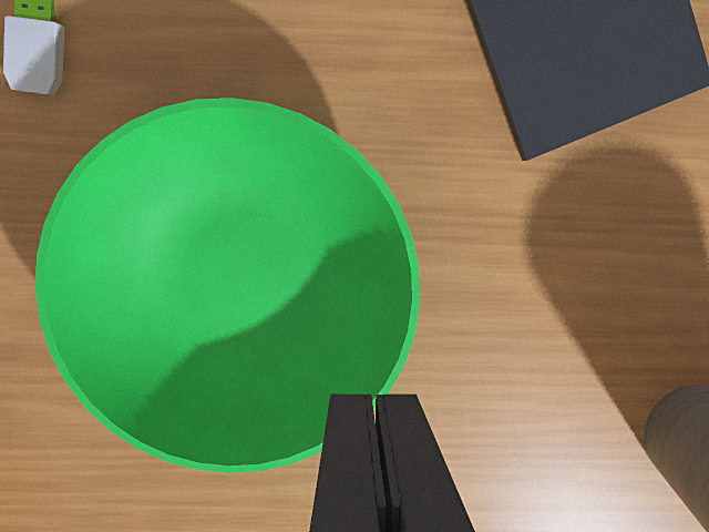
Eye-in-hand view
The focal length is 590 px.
Q1. For the TCP to reach the tile, what translation is needed in the TCP frame in centimetres?
A1. 9.3 cm right, 9.3 cm up, 13.3 cm forward

Q2. Across and up/down, how far is the bowl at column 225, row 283 from where the TCP is pointing in centimetres?
A2. 5.6 cm left, 0.3 cm up

Q3. Camera-to-bowl range in centimetres?
A3. 25.1 cm

Q4. left or right of the jaws: the plug
A4. left

Q5. Align with the spot at column 237, row 401: left or right?
A5. left

Q6. sideways + vertical offset from gripper axis to the spot at column 100, row 459
[centimetres]
A6. 11.6 cm left, 7.9 cm down

